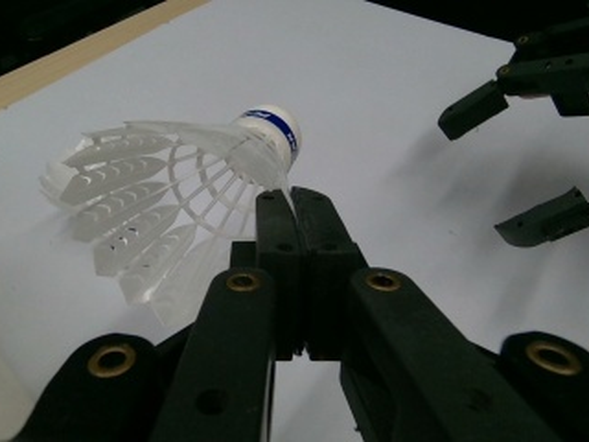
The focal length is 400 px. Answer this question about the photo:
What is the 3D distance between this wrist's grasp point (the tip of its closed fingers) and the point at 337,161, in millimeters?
213

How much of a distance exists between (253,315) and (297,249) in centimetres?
2.4

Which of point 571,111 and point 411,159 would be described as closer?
point 571,111

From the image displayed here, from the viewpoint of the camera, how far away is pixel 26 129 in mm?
328

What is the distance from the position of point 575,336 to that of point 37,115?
17.06 inches

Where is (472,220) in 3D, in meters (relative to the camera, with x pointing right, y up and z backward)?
(0.122, 0.001, -0.285)

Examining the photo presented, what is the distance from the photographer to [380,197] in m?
0.294

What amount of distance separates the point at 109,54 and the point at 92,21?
799mm

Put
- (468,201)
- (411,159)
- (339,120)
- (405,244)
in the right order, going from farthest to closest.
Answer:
(339,120)
(411,159)
(468,201)
(405,244)

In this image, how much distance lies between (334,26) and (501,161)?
24.7 centimetres

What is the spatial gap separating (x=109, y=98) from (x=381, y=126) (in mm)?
249

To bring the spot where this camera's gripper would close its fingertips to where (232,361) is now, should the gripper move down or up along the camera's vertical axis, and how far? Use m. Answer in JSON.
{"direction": "down", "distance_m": 0.018}

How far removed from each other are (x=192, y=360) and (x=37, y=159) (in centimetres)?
32.5

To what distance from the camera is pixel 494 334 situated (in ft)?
0.763

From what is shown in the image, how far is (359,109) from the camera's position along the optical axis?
14.19 inches

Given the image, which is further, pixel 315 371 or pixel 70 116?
pixel 70 116

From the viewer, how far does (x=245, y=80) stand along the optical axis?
0.384 meters

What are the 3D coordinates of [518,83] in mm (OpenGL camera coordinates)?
(136, 84, -253)

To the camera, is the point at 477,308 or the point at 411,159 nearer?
the point at 477,308

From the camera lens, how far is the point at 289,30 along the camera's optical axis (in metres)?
0.448

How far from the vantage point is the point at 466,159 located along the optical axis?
12.79 inches

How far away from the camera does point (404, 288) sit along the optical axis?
7.5cm

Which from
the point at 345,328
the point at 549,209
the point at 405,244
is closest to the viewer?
the point at 345,328

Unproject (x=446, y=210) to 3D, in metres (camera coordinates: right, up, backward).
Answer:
(0.106, 0.007, -0.289)

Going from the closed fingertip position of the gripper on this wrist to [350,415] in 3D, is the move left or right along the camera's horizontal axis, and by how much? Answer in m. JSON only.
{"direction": "right", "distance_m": 0.027}

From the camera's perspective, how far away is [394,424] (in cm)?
6.0

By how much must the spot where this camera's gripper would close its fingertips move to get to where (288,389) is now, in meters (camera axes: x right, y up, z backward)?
(-0.005, -0.085, -0.094)
